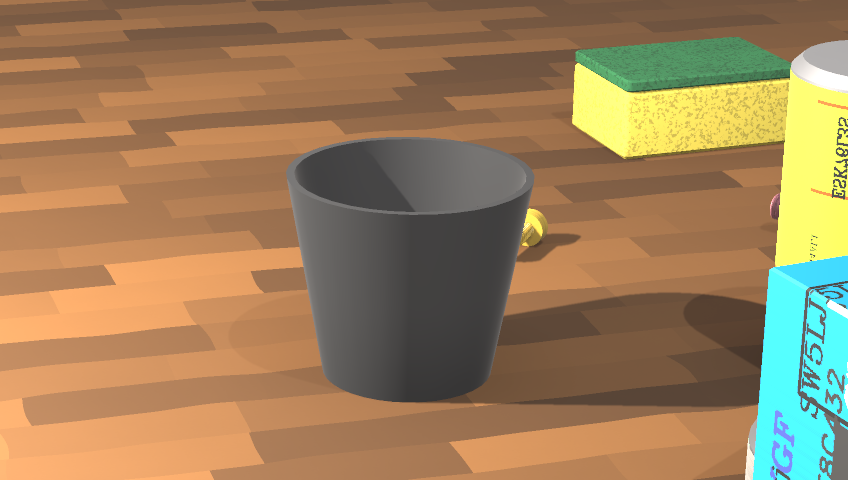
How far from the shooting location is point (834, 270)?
589mm

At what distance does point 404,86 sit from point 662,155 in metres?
0.173

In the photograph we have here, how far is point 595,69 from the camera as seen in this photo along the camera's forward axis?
109.8 centimetres

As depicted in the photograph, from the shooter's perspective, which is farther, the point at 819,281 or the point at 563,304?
the point at 563,304

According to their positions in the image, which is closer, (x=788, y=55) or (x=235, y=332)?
(x=235, y=332)

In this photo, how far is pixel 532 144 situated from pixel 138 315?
0.292m

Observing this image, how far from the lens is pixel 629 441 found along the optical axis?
30.54 inches

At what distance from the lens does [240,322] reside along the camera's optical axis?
34.36 inches

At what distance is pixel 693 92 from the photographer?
3.548 feet

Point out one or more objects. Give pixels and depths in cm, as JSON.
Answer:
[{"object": "sponge", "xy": [681, 96], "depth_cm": 108.0}]

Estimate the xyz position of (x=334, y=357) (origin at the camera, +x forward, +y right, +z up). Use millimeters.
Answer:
(809, -33, -43)

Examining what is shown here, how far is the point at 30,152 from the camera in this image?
3.522 feet

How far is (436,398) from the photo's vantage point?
2.640 feet

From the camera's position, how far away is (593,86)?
110.3 centimetres

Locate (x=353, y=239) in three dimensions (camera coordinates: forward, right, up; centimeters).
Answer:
(77.4, -2.5, 0.0)

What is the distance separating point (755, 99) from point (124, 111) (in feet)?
1.062

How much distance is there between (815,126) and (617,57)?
1.073 feet
